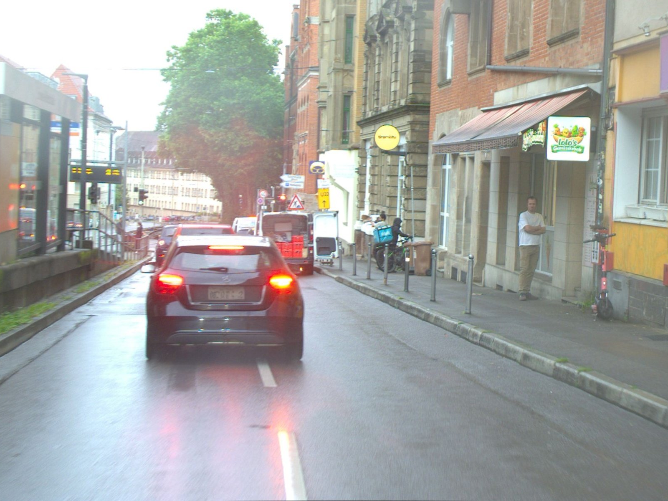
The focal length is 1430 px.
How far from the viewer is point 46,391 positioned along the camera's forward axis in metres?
13.1

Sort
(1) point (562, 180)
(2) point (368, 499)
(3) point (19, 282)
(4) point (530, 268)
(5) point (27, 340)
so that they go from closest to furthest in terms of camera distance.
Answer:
(2) point (368, 499) → (5) point (27, 340) → (3) point (19, 282) → (4) point (530, 268) → (1) point (562, 180)

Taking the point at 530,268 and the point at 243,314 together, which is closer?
the point at 243,314

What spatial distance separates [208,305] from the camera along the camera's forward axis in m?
15.2

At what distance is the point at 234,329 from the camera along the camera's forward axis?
15.1 metres

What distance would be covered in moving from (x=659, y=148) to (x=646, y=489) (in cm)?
1297

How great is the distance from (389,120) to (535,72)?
24.6 m

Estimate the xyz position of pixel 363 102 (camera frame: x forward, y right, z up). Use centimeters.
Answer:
(6257, 131, 645)

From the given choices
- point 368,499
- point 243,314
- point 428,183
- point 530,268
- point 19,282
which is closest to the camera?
point 368,499

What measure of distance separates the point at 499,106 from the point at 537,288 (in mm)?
7100

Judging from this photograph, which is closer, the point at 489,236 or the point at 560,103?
the point at 560,103

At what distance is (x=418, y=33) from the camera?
46459 mm

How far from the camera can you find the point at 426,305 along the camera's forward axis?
25.0 meters

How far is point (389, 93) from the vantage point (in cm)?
5293

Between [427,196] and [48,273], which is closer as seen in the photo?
[48,273]

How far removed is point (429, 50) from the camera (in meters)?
43.3

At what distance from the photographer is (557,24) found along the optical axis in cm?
2642

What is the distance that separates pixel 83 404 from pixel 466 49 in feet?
83.8

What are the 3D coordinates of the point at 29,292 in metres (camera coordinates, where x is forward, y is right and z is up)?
(21.52, -4.59, -0.63)

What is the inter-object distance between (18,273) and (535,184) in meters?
12.2

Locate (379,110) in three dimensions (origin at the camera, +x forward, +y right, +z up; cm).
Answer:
(5630, 178, 547)

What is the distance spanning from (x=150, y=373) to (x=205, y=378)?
0.65m

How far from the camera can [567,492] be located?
28.3 ft
